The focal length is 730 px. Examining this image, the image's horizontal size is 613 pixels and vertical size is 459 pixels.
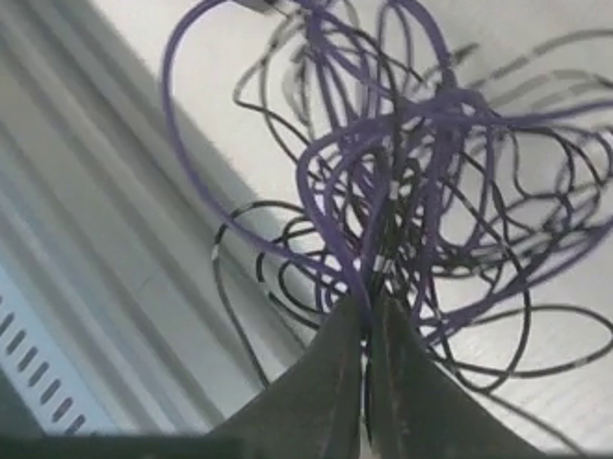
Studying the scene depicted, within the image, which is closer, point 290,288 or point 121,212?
point 290,288

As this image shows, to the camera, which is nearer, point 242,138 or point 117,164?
point 242,138

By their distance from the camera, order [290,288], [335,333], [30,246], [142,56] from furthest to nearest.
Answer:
1. [30,246]
2. [142,56]
3. [290,288]
4. [335,333]

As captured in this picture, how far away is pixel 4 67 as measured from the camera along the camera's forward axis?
1.233 ft

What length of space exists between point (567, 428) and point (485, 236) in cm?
7.7

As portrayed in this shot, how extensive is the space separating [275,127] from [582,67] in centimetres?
12.5

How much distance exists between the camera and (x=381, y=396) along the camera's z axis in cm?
9.5

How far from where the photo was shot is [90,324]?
1.163 feet

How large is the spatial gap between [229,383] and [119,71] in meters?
0.15

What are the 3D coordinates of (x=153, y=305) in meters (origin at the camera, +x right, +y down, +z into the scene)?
(-0.069, 0.034, 0.338)

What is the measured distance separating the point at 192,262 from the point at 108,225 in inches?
1.93

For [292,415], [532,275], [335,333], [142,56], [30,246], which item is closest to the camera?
[292,415]

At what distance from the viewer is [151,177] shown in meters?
0.34

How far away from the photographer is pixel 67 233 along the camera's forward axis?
36.0 centimetres

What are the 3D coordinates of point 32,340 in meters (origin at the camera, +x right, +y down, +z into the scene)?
(-0.135, 0.055, 0.373)

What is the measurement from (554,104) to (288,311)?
13.7 cm

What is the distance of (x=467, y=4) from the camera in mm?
269

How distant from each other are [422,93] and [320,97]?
1.73 inches

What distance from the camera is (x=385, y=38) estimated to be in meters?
0.28

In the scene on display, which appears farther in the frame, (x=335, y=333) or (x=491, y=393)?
(x=491, y=393)

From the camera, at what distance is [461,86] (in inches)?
10.68

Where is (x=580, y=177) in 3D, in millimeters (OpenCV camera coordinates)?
(99, -19, 253)

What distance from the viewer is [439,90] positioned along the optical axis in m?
0.27
